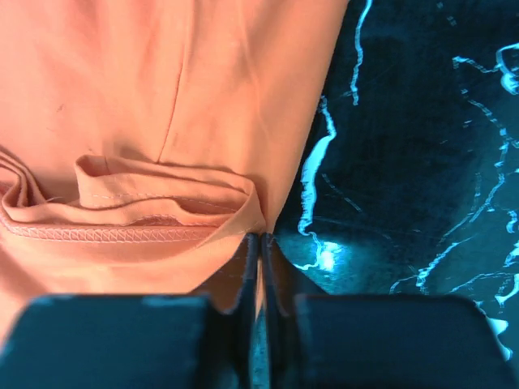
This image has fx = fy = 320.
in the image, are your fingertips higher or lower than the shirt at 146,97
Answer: Lower
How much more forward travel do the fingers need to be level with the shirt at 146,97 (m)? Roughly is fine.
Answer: 0.04
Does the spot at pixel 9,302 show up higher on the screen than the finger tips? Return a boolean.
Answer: False
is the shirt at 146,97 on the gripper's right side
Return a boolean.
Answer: False
